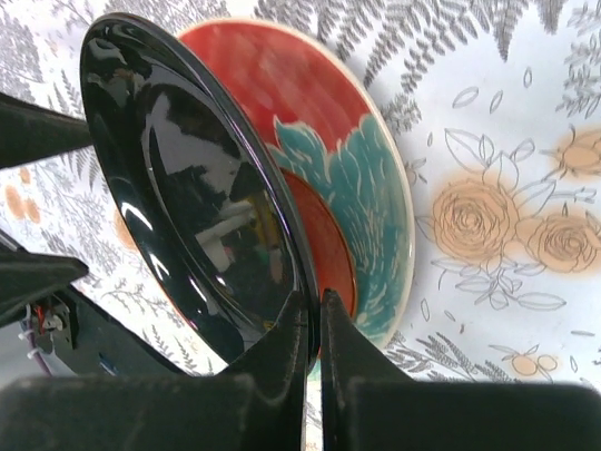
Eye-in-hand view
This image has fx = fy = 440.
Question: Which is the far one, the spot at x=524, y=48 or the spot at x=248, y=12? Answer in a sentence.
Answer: The spot at x=248, y=12 sits farther back.

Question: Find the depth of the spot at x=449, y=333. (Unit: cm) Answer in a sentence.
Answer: I'd estimate 23.0 centimetres.

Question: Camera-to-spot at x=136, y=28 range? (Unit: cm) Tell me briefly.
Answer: Maybe 13.9 centimetres.

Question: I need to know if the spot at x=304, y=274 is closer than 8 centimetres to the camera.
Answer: no

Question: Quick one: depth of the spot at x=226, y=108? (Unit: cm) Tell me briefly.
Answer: Roughly 11.9 centimetres from the viewpoint.

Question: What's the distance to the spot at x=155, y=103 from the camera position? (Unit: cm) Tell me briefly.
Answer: Looks like 17.7 centimetres.

